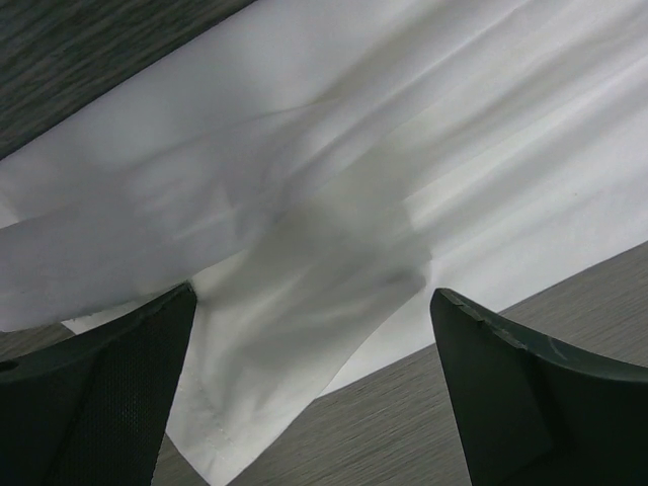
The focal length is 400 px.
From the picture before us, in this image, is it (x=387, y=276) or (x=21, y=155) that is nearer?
(x=21, y=155)

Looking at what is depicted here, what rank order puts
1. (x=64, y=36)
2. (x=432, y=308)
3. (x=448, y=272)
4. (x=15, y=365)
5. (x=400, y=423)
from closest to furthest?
(x=15, y=365) < (x=64, y=36) < (x=432, y=308) < (x=448, y=272) < (x=400, y=423)

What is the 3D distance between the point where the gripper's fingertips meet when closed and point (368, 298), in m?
0.027

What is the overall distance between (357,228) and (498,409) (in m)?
0.077

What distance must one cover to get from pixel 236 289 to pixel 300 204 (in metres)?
0.041

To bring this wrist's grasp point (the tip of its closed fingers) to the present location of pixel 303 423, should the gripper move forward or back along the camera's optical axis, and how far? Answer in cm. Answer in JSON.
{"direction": "forward", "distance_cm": 4.9}

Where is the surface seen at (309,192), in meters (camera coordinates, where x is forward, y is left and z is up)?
(0.141, 0.006, 0.019)

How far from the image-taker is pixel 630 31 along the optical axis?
0.449 ft

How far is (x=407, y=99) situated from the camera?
0.437ft

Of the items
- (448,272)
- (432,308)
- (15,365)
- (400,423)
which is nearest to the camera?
(15,365)

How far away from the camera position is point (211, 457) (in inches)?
7.09

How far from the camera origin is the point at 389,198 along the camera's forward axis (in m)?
0.148

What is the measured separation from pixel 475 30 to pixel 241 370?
0.501 feet

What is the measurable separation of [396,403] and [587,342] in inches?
4.27

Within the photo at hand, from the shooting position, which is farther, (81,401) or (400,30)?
(400,30)

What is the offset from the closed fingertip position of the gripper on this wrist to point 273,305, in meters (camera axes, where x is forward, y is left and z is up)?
(0.008, 0.017, -0.006)

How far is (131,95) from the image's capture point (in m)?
0.118

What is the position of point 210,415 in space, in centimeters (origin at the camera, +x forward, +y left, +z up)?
(17.2, 5.0, -7.4)

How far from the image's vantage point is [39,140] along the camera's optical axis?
0.118 meters

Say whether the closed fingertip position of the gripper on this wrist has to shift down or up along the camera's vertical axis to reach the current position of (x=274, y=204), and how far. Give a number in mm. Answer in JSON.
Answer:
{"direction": "up", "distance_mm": 33}

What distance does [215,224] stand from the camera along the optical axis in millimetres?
138

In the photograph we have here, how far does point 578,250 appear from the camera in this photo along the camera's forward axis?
179 mm

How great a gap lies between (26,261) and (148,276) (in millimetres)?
37

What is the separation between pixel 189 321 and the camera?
14.5 cm

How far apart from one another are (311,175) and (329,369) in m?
0.089

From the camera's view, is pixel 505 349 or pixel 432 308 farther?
pixel 432 308

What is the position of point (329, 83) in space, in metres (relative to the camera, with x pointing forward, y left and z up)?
(0.126, -0.001, 0.052)
